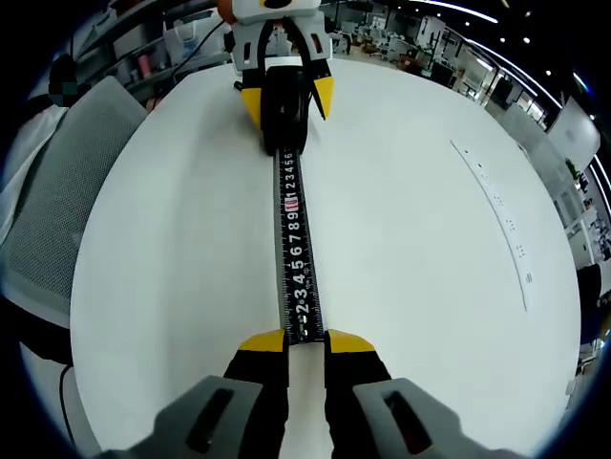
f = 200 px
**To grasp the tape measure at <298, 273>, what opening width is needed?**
My estimate is 2.4 centimeters.

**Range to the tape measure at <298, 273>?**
The tape measure at <298, 273> sits about 13.4 centimeters away.

